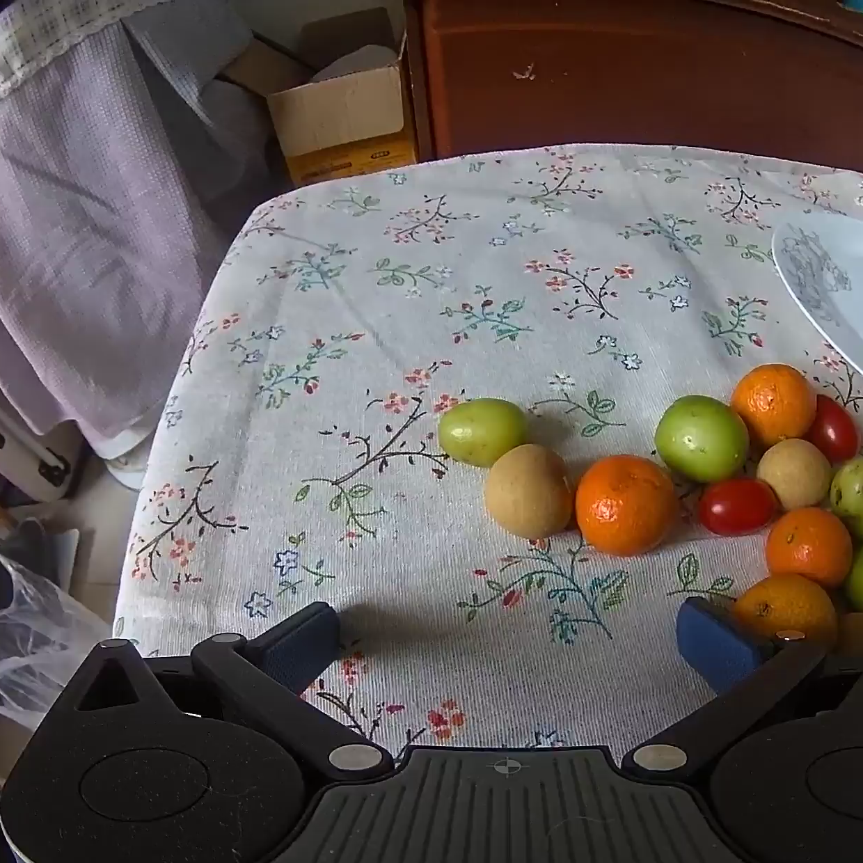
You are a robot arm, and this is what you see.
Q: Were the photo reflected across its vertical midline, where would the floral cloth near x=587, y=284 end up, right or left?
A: Left
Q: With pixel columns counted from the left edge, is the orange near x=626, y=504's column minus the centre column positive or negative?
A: Positive
